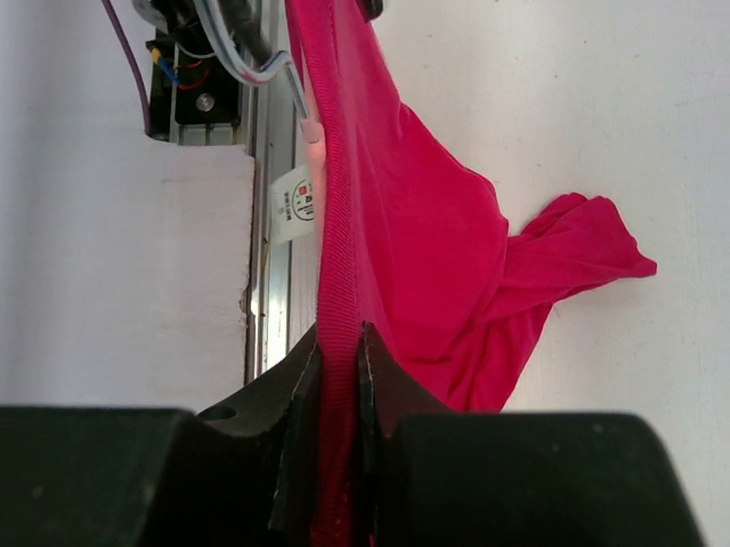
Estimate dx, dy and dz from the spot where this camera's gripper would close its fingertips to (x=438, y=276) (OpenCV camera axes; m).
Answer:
(0.070, -0.020, 0.241)

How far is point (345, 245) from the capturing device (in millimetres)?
123

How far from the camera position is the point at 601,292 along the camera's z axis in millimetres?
421

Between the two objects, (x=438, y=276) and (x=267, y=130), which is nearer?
(x=438, y=276)

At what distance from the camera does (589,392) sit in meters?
0.412

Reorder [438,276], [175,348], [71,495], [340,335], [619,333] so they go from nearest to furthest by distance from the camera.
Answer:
[71,495]
[340,335]
[438,276]
[619,333]
[175,348]

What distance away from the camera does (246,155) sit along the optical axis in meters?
0.469

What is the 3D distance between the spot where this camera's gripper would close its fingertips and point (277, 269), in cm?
31.6

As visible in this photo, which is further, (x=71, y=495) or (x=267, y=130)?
(x=267, y=130)

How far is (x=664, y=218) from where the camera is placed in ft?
1.390

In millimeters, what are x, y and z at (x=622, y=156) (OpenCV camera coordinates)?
(252, -121, 434)

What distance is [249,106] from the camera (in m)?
0.475

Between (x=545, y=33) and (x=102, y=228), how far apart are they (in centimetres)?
50.9

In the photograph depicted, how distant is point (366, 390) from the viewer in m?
0.091

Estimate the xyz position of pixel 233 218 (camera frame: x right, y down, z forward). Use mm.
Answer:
(-137, -64, 462)

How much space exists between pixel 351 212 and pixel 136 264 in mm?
412

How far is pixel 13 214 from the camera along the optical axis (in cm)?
48.8

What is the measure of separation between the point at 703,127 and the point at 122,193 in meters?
0.595

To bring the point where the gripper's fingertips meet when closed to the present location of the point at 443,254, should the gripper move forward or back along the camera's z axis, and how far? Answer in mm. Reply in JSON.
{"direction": "forward", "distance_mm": 242}

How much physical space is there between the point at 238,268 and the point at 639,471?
1.473 feet

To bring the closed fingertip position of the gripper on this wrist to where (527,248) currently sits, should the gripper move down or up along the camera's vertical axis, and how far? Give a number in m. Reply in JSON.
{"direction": "up", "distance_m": 0.045}

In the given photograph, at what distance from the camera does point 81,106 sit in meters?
0.495

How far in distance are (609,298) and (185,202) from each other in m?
0.435

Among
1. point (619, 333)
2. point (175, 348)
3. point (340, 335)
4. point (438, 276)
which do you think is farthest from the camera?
point (175, 348)

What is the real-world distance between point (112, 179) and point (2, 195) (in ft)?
0.428

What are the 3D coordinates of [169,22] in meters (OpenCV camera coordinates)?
(-0.172, -0.227, 0.389)
